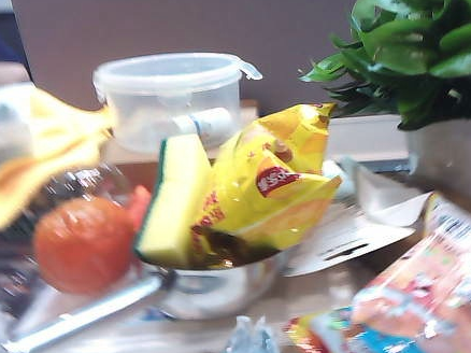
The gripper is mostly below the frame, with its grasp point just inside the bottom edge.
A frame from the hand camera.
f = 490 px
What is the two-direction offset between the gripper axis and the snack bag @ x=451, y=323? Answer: 9.3 centimeters right, 14.3 centimeters down.
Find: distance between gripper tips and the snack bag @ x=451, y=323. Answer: 20.9 centimeters.
